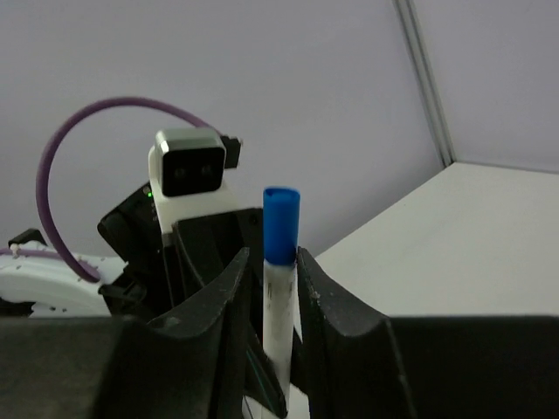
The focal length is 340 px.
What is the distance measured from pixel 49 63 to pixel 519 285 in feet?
2.705

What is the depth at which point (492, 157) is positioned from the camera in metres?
0.799

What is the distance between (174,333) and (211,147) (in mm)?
168

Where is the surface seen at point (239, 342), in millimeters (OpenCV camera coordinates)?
(-11, 40, 103)

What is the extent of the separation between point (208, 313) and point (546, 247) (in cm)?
61.0

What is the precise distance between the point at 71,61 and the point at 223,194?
52.9cm

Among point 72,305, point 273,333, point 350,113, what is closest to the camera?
point 273,333

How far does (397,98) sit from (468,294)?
1.693 ft

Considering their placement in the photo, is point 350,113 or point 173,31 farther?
point 350,113

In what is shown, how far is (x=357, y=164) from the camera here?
836 mm

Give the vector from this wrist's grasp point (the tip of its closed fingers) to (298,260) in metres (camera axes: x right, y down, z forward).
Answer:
(0.010, -0.001, -0.013)

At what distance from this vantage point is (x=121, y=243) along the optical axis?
0.285m

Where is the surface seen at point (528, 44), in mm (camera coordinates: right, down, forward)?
(449, -298, 605)

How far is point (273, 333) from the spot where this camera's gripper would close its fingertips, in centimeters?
3.9

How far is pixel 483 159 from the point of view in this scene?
82.4 cm

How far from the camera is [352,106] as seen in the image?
2.605 ft

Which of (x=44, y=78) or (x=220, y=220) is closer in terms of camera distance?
(x=220, y=220)

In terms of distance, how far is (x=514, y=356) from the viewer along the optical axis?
0.032 m

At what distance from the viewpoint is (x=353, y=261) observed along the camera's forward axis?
0.704 meters

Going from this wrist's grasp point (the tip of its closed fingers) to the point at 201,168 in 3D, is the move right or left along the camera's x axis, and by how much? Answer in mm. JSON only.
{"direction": "left", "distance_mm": 49}

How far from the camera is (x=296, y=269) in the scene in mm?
153

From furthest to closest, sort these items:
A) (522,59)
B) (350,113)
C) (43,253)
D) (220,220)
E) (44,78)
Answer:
(350,113) → (522,59) → (44,78) → (43,253) → (220,220)

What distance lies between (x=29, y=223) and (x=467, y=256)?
78.4cm

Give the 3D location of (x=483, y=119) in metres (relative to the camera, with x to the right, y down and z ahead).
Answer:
(0.466, -0.207, 0.766)

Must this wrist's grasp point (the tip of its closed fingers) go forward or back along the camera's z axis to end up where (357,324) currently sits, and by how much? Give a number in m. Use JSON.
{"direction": "back", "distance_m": 0.076}

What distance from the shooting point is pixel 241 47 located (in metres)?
0.680

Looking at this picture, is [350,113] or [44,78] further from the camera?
[350,113]
